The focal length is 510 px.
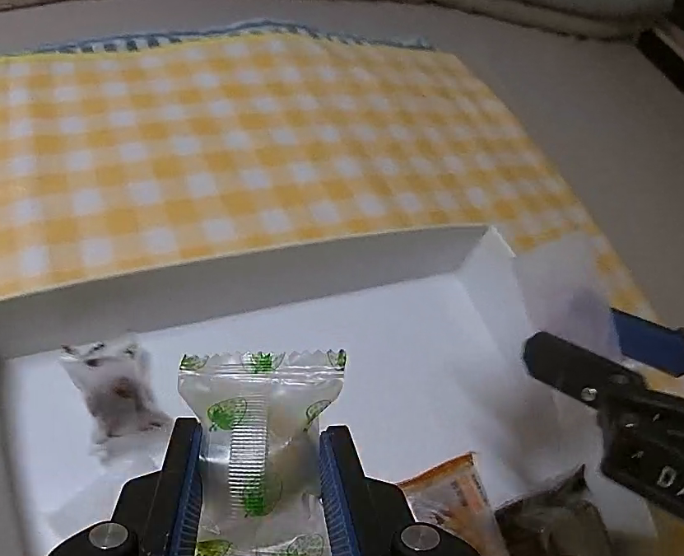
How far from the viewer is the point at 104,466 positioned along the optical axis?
226mm

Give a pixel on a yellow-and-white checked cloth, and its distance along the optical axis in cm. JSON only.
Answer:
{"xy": [111, 162], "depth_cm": 34.9}

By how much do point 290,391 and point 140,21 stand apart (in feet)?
1.923

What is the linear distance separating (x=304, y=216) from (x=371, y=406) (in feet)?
0.496

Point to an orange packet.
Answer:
(448, 494)

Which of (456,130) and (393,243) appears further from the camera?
(456,130)

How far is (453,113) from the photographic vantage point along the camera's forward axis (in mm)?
545

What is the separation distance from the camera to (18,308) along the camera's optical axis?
22.3 cm

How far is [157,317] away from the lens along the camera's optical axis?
27.0 cm

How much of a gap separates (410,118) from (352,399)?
1.034ft

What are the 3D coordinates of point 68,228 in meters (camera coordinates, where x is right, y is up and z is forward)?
(-0.173, 0.033, 0.307)

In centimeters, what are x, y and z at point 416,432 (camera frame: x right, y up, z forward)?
(4.5, -8.8, 29.6)

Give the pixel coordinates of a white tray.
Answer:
(225,294)

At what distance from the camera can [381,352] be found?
12.60 inches

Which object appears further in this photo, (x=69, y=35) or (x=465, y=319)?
(x=69, y=35)

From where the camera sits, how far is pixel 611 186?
0.669 metres

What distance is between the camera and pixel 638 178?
0.726 metres

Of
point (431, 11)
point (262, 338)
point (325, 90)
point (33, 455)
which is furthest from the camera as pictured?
point (431, 11)

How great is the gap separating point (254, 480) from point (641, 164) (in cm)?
86.7

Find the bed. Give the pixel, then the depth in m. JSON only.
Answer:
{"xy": [149, 13], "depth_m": 0.562}

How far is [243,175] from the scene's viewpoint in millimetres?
384
